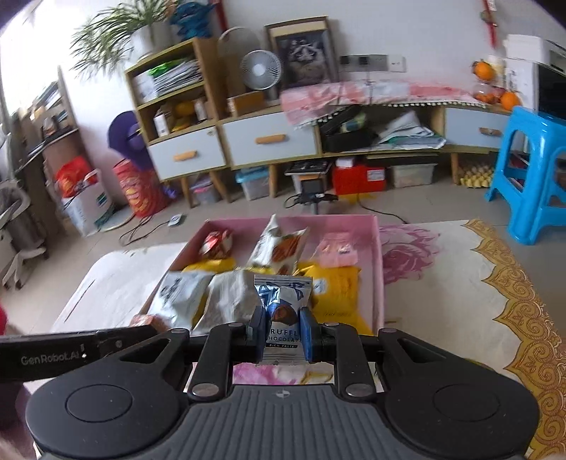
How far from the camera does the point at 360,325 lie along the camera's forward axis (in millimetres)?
214

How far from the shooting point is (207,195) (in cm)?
125.9

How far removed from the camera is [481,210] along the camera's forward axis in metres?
0.856

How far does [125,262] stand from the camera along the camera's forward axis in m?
0.441

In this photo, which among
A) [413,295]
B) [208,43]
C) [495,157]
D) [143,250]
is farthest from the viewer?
[495,157]

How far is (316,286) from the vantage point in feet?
0.810

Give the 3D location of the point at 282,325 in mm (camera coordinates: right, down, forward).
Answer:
(-1, 39, 132)

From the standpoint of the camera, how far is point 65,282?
1065mm

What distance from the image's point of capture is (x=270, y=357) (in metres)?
0.127

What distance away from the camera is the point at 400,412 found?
4.5 cm

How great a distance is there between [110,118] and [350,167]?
1.439m

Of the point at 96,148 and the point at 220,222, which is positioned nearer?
the point at 220,222

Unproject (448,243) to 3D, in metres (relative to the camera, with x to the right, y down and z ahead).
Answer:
(0.228, -0.009, 0.315)

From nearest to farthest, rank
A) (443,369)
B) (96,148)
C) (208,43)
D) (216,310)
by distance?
(443,369)
(216,310)
(208,43)
(96,148)

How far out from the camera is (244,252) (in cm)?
38.1

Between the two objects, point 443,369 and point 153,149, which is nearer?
point 443,369

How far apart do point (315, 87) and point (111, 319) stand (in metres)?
1.046

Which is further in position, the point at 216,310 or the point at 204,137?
the point at 204,137

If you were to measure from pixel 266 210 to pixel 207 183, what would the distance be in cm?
34.6

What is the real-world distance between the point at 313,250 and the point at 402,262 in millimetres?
115

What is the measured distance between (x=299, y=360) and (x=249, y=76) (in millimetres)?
1152

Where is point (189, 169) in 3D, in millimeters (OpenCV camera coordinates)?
(-435, -373, 1116)

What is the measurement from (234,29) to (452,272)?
4.160 feet
